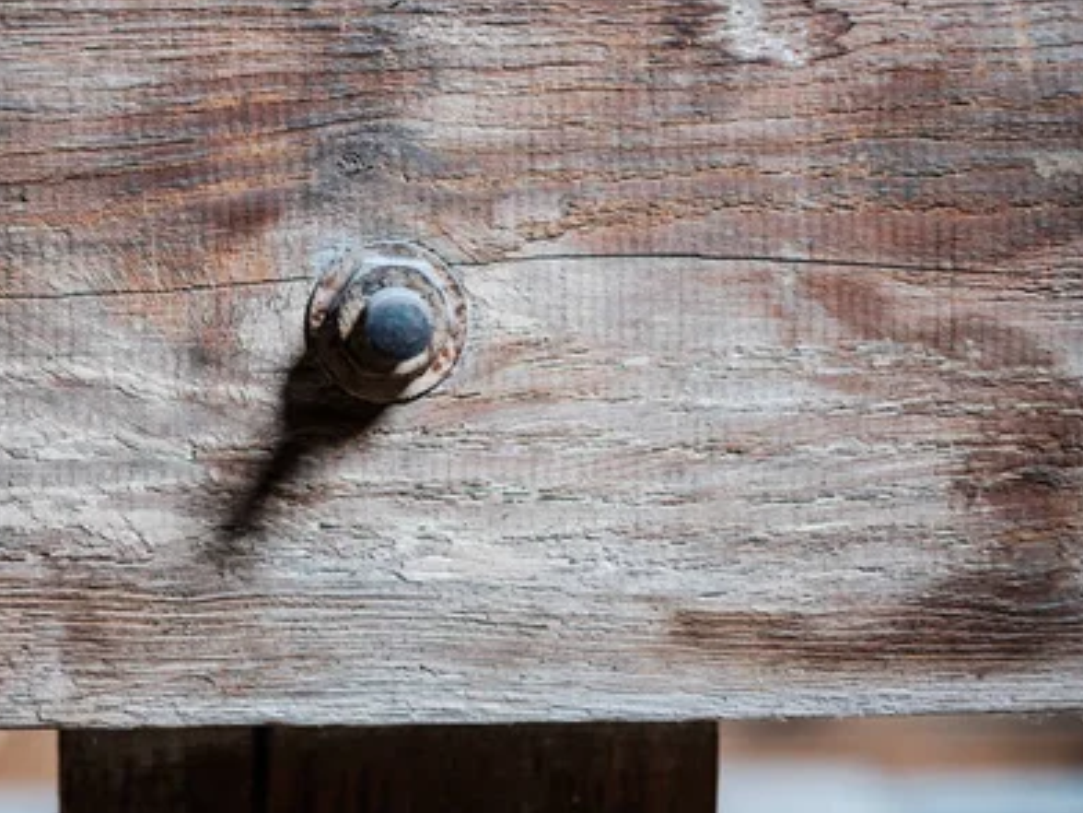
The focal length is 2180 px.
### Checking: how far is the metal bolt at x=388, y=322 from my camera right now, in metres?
about 0.399 m

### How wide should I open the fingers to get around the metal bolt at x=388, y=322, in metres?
about 0.030 m

